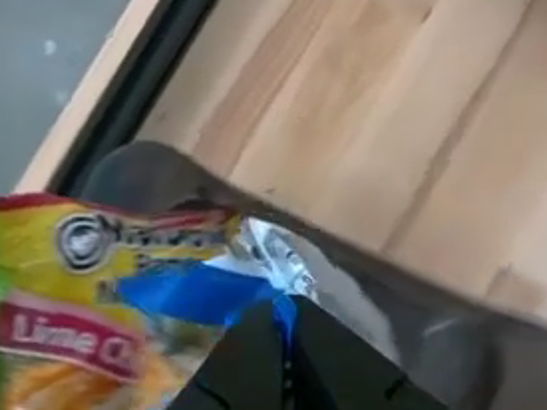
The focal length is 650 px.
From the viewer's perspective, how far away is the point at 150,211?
10.31 inches

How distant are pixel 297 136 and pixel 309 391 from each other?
0.250m

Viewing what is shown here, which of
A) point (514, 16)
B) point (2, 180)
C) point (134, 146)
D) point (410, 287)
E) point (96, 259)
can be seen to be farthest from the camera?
point (2, 180)

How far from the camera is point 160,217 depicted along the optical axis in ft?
0.848

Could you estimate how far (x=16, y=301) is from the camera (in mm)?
205

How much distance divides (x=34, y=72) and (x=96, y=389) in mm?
1139

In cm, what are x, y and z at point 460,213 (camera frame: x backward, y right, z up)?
(-31.2, 8.7, -0.4)

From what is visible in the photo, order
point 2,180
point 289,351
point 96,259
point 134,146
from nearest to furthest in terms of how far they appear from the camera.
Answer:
point 289,351 < point 96,259 < point 134,146 < point 2,180

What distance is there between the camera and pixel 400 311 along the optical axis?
301 millimetres

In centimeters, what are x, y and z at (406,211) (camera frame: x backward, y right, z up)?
(-31.4, 6.2, -0.3)

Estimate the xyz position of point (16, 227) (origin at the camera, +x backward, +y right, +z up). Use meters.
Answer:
(-0.205, -0.085, -0.008)

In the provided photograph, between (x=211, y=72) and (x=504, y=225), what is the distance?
0.524 ft

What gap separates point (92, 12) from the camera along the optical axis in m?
1.232

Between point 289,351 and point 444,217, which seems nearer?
point 289,351

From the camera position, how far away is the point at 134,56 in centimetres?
32.2

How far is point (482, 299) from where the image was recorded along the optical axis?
30.5 cm

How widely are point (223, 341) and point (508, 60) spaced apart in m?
0.274

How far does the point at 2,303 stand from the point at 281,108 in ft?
0.562

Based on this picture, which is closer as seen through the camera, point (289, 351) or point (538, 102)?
point (289, 351)

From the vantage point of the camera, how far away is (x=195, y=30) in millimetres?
331

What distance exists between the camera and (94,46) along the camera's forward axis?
1.222 m

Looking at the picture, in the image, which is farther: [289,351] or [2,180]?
[2,180]

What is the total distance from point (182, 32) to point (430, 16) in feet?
0.402
